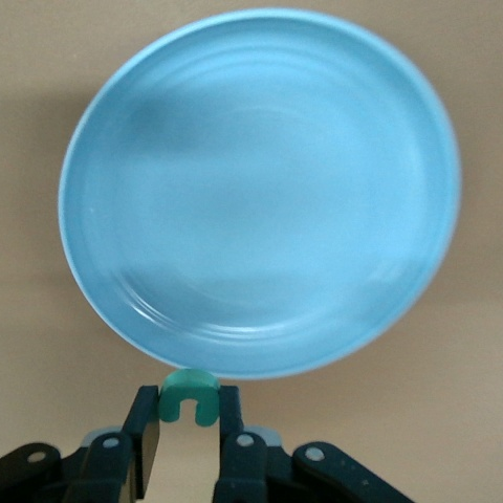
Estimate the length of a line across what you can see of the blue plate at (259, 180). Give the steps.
Real span ~ 19.4 cm
Opposite edges: (60, 193), (459, 193)
Apparent span = 459 - 60 = 399 px
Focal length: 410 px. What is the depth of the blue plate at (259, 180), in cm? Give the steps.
Depth = focal length * real span / apparent span = 410 * 19.4 / 399 = 19.9 cm
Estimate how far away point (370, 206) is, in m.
0.224
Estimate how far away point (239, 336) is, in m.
0.257
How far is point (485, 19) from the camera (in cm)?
18.7
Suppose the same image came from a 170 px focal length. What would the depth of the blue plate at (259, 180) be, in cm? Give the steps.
Depth = focal length * real span / apparent span = 170 * 19.4 / 399 = 8.3 cm
